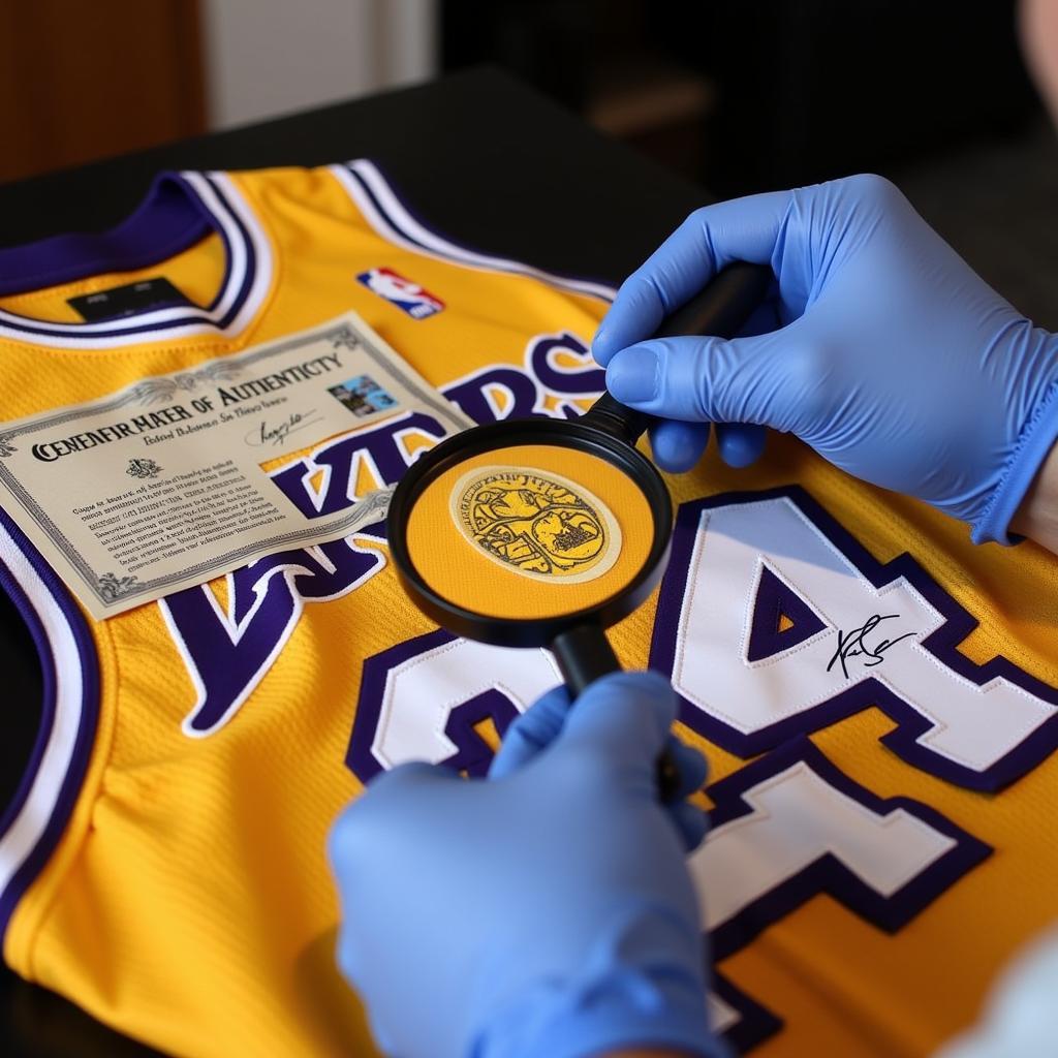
(1) Guess the length of the jersey tag located at (127, 300).
Solution: 5.1cm
(2) Give me a length estimate for the magnifier lens.
Solution: 8.8cm
(3) Any idea how wide the magnifier black rim is?
Solution: 9.3cm
(4) Seen from the camera, which is farther off, the jersey tag located at (127, 300) or the magnifier black rim?
Solution: the jersey tag
